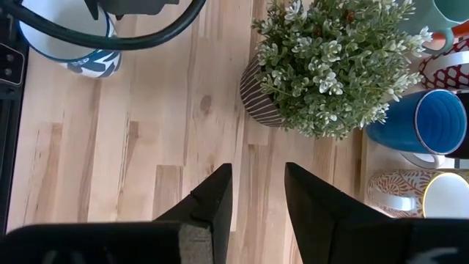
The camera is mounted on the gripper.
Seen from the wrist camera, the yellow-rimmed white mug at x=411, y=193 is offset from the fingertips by 22 centimetres to the right.
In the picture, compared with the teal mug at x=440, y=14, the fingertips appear lower.
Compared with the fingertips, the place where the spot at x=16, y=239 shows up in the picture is lower.
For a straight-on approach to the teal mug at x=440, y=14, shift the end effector 26 centimetres to the right and 9 centimetres up.
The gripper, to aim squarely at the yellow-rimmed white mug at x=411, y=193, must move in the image down.
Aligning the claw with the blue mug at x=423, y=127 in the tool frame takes 27 centimetres to the right and 6 centimetres down.
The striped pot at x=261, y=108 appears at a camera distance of 33 centimetres.
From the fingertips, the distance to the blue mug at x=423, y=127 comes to 37 centimetres.
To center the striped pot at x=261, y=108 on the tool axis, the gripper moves 2 centimetres to the right and 3 centimetres down.
